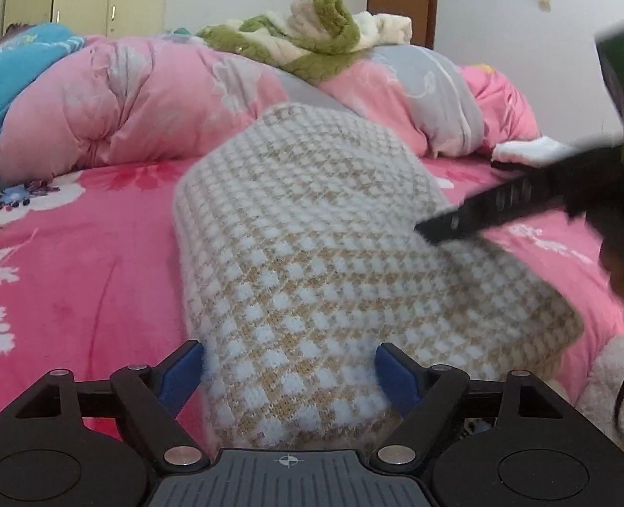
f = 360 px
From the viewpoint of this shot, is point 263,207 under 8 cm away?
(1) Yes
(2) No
(2) No
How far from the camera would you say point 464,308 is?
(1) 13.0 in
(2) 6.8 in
(2) 6.8 in
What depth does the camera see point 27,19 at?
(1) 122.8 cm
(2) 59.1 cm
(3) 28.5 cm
(1) 122.8 cm
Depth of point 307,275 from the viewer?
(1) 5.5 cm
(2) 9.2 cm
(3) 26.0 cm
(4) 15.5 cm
(4) 15.5 cm
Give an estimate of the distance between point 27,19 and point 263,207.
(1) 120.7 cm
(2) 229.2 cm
(2) 229.2 cm
